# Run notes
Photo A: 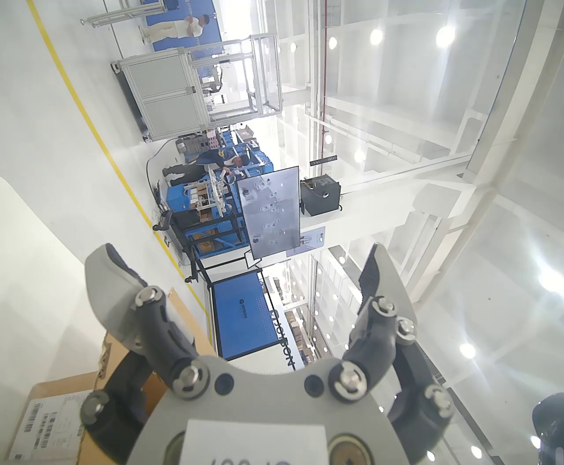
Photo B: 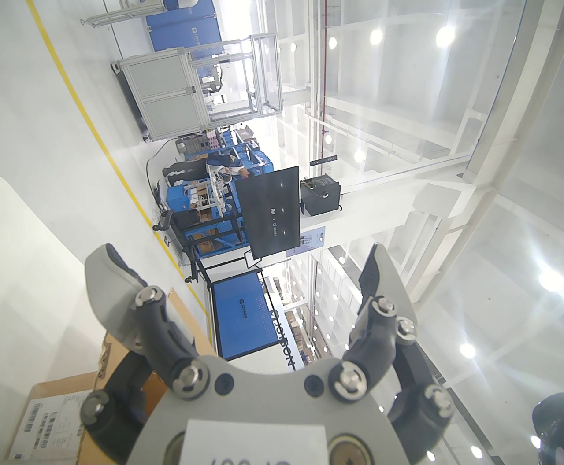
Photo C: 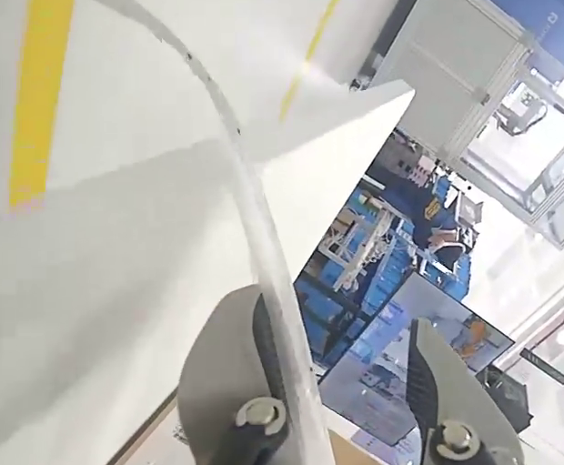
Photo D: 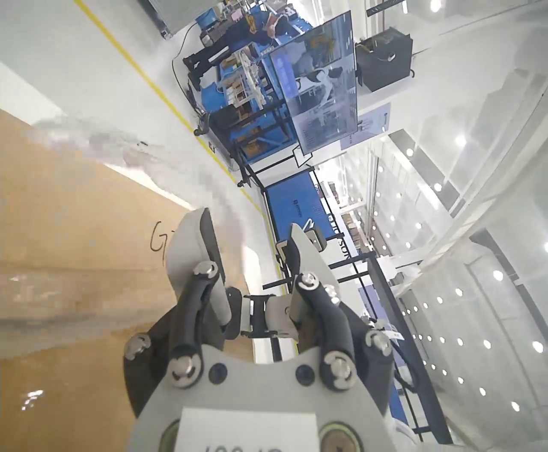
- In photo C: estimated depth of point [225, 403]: 0.1 metres
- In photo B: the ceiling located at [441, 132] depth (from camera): 5.0 metres
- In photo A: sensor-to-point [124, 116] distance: 2.3 metres
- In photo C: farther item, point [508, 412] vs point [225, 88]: Point [508, 412]
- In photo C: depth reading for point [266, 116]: 2.2 metres
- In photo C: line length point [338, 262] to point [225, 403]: 3.2 metres
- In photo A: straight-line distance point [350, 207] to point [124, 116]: 3.6 metres
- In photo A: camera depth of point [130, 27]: 3.2 metres
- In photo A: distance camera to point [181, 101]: 2.6 metres
